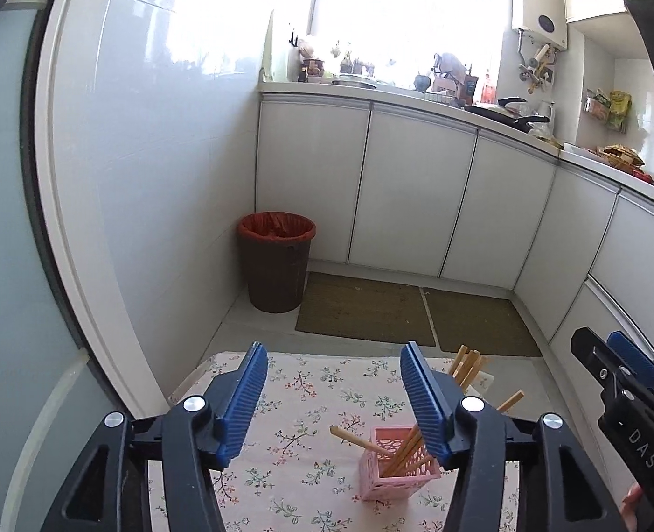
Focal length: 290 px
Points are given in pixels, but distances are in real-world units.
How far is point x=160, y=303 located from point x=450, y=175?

101.7 cm

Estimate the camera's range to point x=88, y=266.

22.2 cm

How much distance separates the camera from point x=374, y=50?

125.4 cm

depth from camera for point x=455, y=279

119.2 cm

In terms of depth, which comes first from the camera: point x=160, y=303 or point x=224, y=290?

Point x=160, y=303

